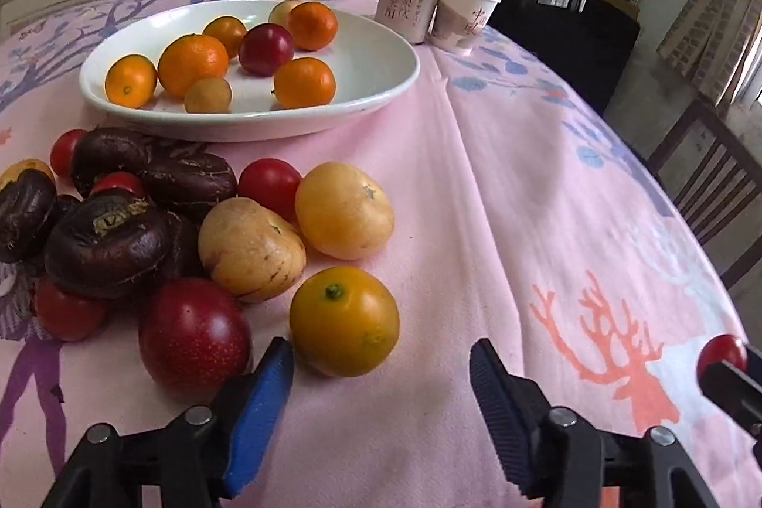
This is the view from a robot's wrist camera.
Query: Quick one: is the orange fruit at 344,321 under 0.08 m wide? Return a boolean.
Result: true
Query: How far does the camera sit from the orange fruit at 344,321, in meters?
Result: It's roughly 0.107 m from the lens.
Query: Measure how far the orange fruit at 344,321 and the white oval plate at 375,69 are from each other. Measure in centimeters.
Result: Best guess: 22.8 cm.
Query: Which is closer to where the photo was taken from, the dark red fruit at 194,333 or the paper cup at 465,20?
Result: The closer one is the dark red fruit.
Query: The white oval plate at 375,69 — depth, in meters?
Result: Somewhere near 0.260 m.
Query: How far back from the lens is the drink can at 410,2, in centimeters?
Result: The camera is 31.9 cm from the drink can at 410,2.
